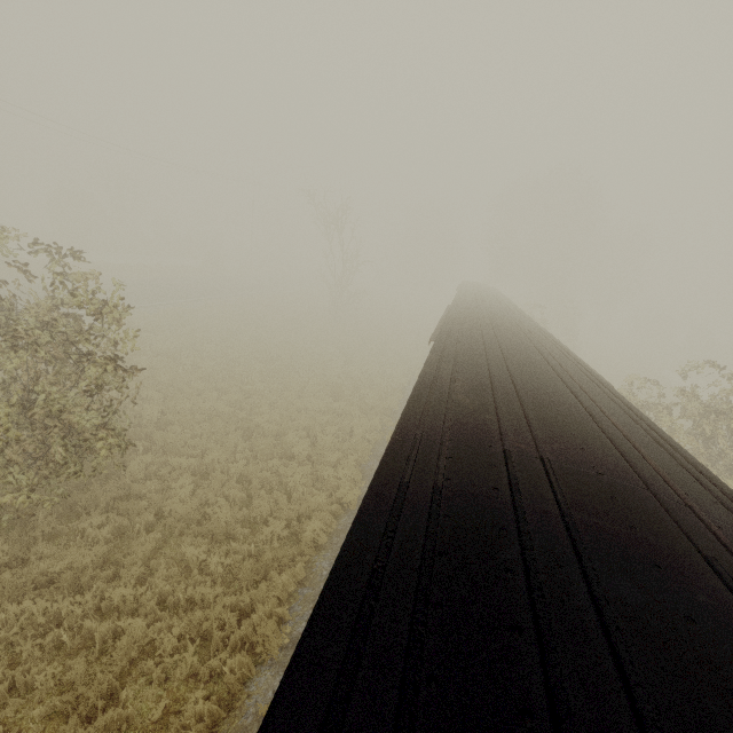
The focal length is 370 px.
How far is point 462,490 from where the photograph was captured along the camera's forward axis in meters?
2.63

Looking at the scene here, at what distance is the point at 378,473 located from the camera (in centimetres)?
282

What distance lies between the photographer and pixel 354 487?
35.0ft

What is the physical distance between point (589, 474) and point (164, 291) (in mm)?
32128

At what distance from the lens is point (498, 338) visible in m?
8.10

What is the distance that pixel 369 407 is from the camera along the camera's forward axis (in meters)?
16.2

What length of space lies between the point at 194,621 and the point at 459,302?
13.5 meters

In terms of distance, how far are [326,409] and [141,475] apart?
7.37m

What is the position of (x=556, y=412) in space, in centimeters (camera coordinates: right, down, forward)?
(220, 54, 425)

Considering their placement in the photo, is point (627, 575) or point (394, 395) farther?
point (394, 395)

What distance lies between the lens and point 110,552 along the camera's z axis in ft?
25.4

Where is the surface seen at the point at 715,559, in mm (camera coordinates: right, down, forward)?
(2143, 1186, 2252)

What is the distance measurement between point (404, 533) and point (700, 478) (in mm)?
3417

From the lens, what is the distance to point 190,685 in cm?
588

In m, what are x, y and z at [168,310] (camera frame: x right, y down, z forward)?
(-13.15, -3.70, 24.39)

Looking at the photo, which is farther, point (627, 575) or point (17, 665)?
point (17, 665)

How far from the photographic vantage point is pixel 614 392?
6.39 meters

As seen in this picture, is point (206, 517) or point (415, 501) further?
point (206, 517)

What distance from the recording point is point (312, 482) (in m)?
10.9

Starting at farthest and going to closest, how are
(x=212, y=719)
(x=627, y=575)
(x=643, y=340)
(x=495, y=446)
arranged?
(x=643, y=340)
(x=212, y=719)
(x=495, y=446)
(x=627, y=575)

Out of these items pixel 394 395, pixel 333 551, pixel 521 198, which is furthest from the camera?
pixel 521 198
